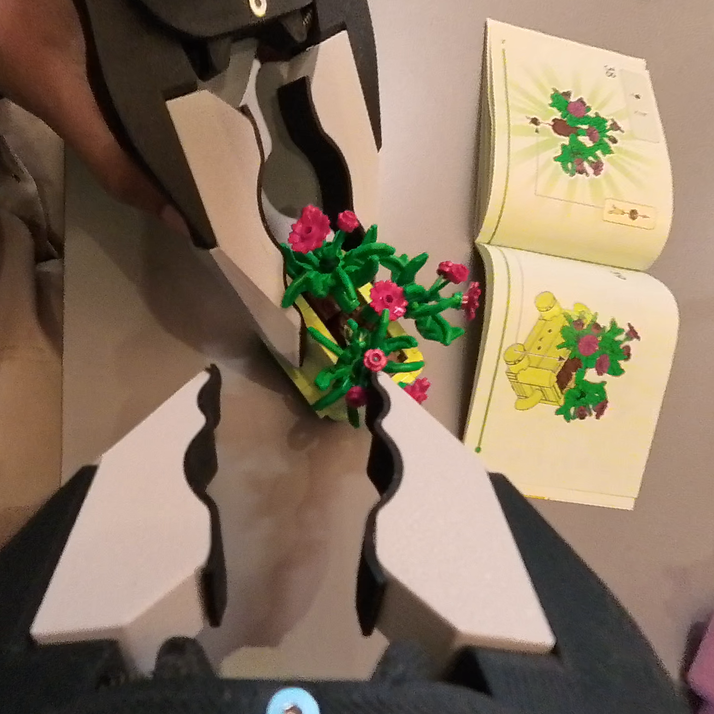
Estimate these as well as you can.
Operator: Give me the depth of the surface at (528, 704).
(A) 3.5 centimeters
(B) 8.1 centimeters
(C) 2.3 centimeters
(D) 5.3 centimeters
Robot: (D) 5.3 centimeters
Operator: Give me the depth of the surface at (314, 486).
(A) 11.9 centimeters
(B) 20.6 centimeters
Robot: (B) 20.6 centimeters
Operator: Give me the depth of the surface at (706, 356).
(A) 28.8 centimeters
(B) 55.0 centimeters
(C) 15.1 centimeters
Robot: (A) 28.8 centimeters
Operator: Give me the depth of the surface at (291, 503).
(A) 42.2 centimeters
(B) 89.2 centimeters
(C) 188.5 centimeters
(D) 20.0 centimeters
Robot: (D) 20.0 centimeters
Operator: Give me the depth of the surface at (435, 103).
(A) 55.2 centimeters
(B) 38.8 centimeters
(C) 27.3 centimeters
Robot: (C) 27.3 centimeters
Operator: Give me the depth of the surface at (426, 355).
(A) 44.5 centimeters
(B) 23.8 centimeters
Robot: (B) 23.8 centimeters
